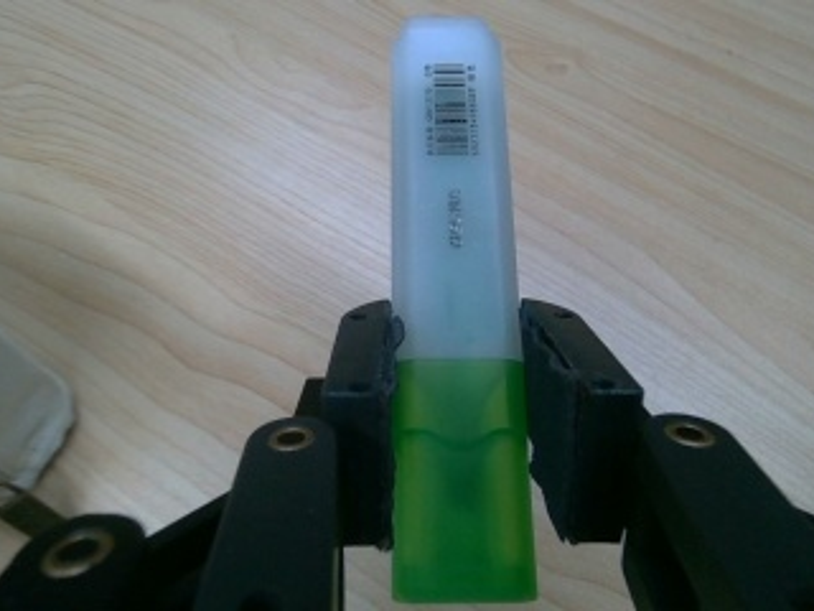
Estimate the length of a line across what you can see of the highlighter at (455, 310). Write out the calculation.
True size ~ 2.0 cm
Opposite edges: (393, 311), (517, 310)
Size in pixels = sqrt((517 - 393)**2 + (311 - 310)**2) = 124 px
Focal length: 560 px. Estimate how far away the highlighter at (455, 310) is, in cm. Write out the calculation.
Depth = focal length * true size / size in pixels = 560 * 2.0 / 124 = 9.0 cm
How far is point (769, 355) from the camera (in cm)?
18.9
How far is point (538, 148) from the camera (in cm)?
22.3
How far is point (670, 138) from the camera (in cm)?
22.4
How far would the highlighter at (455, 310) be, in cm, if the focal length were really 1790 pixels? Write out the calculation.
Depth = focal length * true size / size in pixels = 1790 * 2.0 / 124 = 28.9 cm
